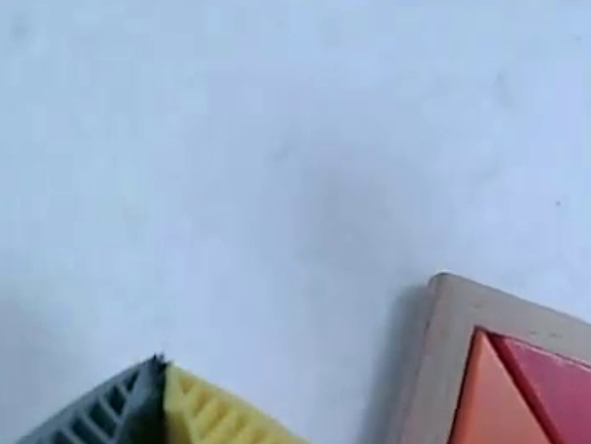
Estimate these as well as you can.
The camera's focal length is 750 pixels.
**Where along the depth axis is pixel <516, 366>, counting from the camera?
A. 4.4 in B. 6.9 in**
B.

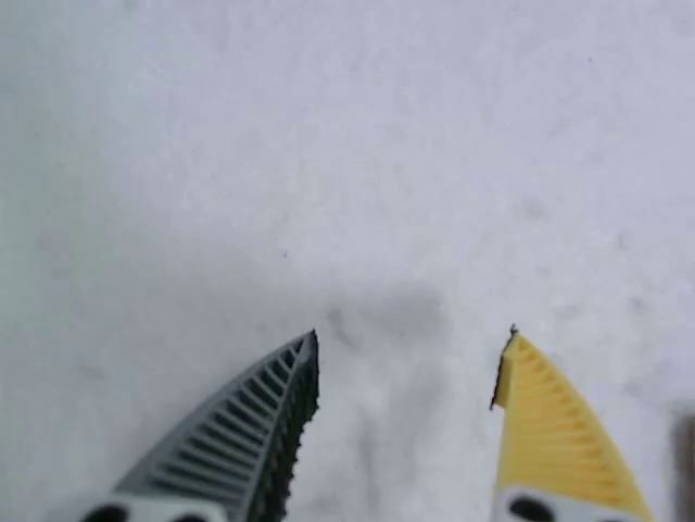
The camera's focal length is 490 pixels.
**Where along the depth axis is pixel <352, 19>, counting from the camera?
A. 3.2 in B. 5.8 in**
B.

